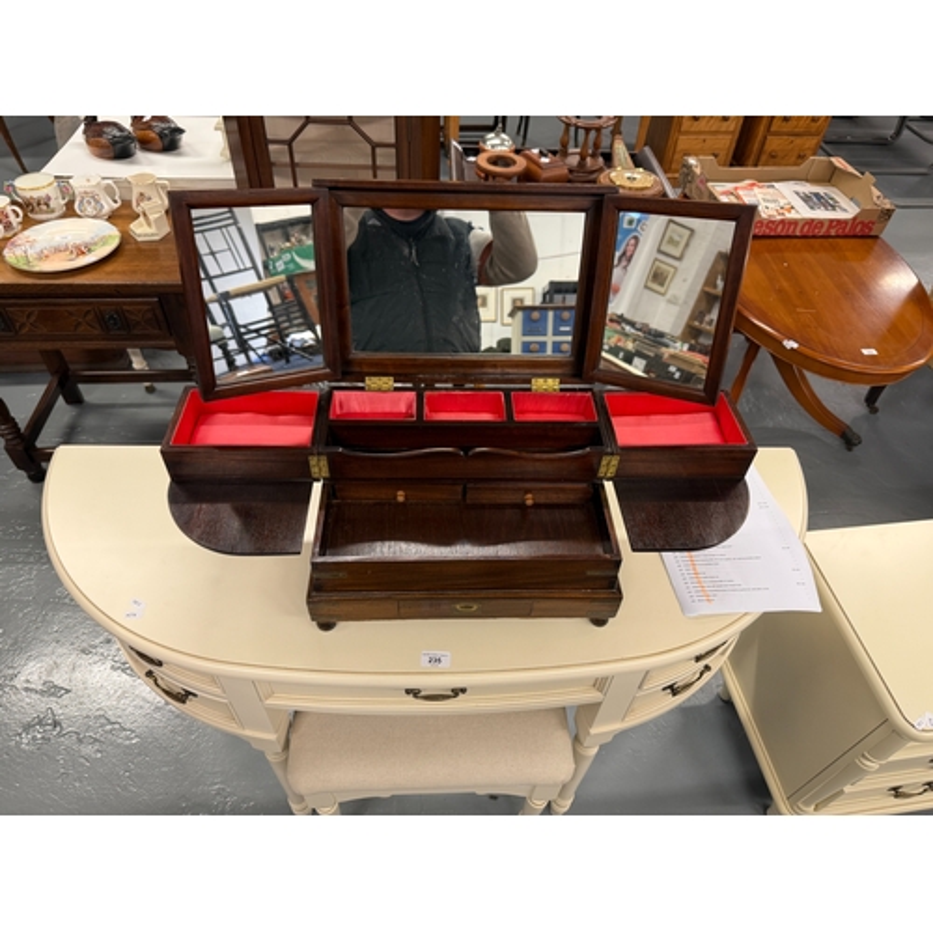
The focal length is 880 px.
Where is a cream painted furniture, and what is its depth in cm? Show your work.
Pixel: (357, 665)
Opposite edges: (60, 575), (715, 670)
Size in pixels = √((715 - 60)² + (670 - 575)²) = 662 px
Real size ≈ 93.7 cm
Depth = focal length × real size / size in pixels = 880 × 93.7 / 662 = 124.6 cm
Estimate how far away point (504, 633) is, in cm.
122.8
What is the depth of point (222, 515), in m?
1.283
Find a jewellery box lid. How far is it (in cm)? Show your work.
Pixel: (579, 265)
Opposite edges: (181, 277), (736, 288)
Size in pixels = √((736 - 181)² + (288 - 277)²) = 555 px
Real size ≈ 77.4 cm
Depth = focal length × real size / size in pixels = 880 × 77.4 / 555 = 122.7 cm
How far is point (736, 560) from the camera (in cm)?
129.6
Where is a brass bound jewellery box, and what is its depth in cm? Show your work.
Pixel: (459, 389)
Opposite edges: (191, 389), (728, 400)
Size in pixels = √((728 - 191)² + (400 - 389)²) = 537 px
Real size ≈ 76.7 cm
Depth = focal length × real size / size in pixels = 880 × 76.7 / 537 = 125.7 cm
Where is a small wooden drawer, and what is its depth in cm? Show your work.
Pixel: (433, 695)
Opposite edges: (265, 698), (601, 691)
Size in pixels = √((601 - 265)² + (698 - 691)²) = 336 px
Real size ≈ 48.9 cm
Depth = focal length × real size / size in pixels = 880 × 48.9 / 336 = 128.1 cm
